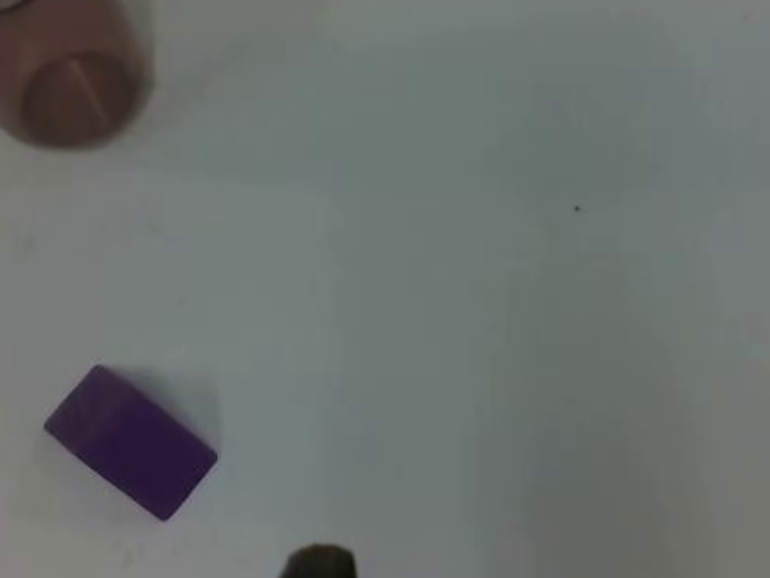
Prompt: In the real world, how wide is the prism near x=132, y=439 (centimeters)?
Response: 2.9

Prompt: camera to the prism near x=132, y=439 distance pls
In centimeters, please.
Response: 38.1

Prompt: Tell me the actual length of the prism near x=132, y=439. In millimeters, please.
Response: 56

